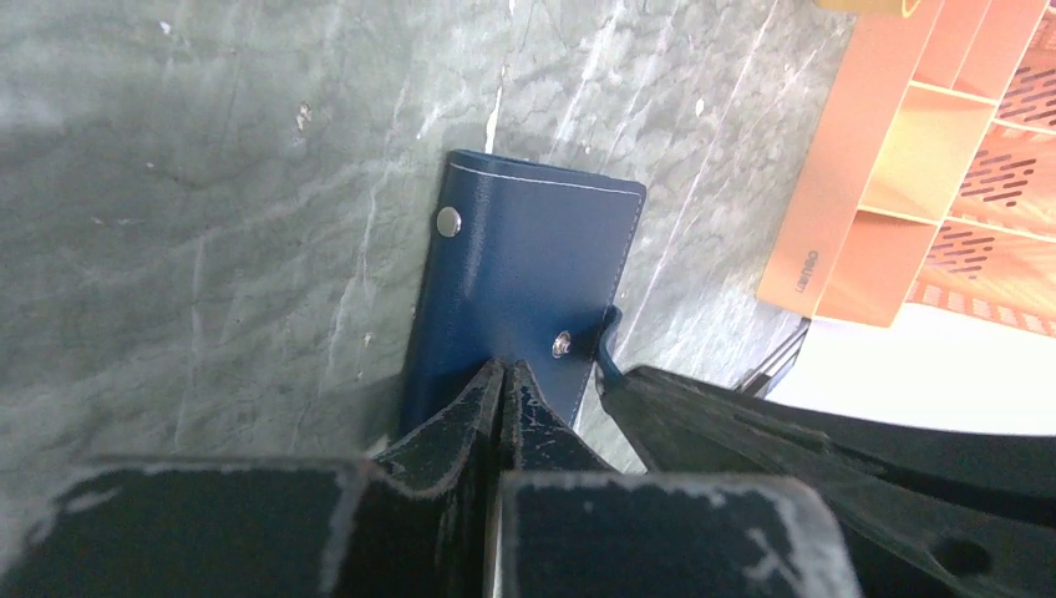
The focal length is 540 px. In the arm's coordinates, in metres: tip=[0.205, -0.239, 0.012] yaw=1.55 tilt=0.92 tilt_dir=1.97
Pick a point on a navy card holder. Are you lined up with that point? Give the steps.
Navy card holder: pixel (529, 280)
Where the gripper would land, going straight down: (473, 348)
Error right in the image ≈ 0.014 m
Error up in the image ≈ 0.020 m
Image right, in the arm's axes = (cos(yaw), sin(yaw)) = (cos(1.55), sin(1.55)) = (0.021, 1.000)
Image up, in the arm's axes = (-sin(yaw), cos(yaw)) = (-1.000, 0.021)
Move = error right · image right + error up · image up = 0.014 · (0.021, 1.000) + 0.020 · (-1.000, 0.021) = (-0.020, 0.014) m
New position = tip + move = (0.205, -0.239) + (-0.020, 0.014) = (0.185, -0.225) m
Length of the move = √((-0.020)² + 0.014²) = 0.024 m
Lined up (within 0.02 m)? 0.024 ≥ 0.02, so no
